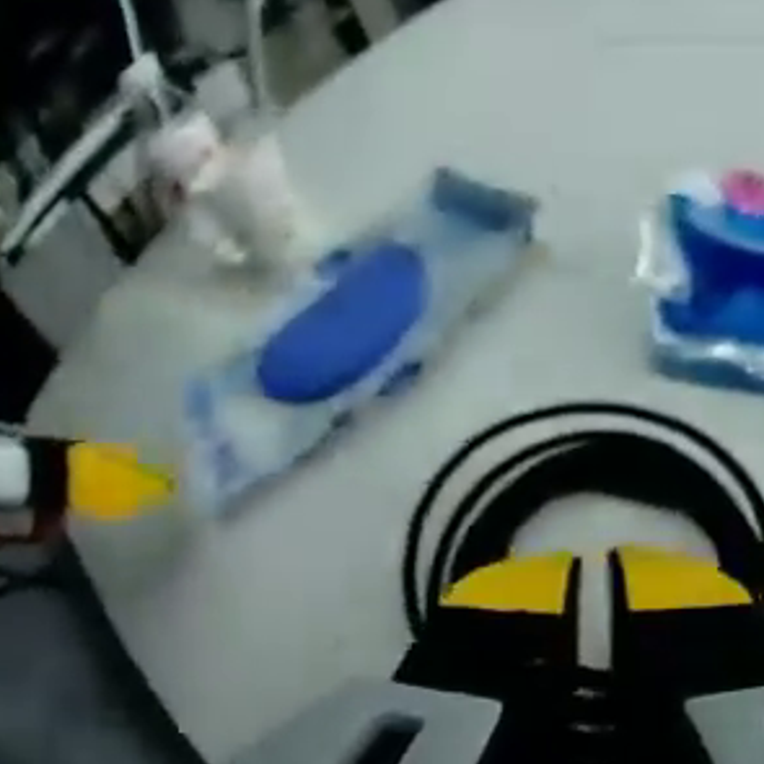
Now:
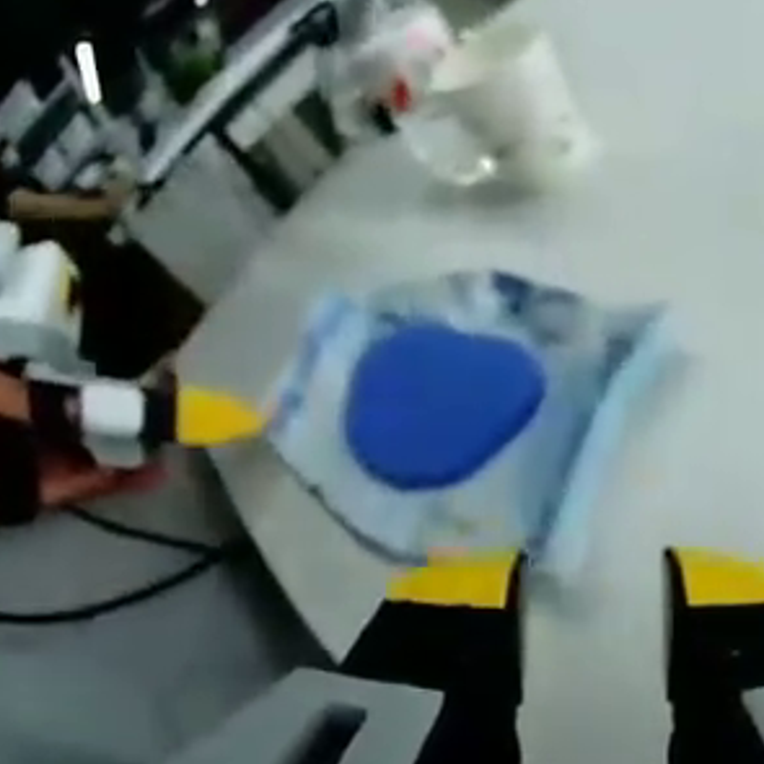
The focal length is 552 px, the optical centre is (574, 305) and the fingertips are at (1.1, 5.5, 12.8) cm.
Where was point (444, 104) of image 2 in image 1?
[203, 201]
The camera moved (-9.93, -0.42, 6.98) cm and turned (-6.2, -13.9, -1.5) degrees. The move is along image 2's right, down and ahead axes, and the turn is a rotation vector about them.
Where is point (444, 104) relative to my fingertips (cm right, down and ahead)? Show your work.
In image 1: (203, 201)
Lens distortion: too large to triangulate
Depth by eye ~ 26.1 cm
Right of the camera ~ -6.6 cm
Down from the camera ~ -10.2 cm
Offset = (right, down, depth) - fingertips = (-6.6, -10.2, 26.1) - (1.1, 5.5, 12.8) = (-7.7, -15.7, 13.3) cm
Would closing now pinch that exact spot? no
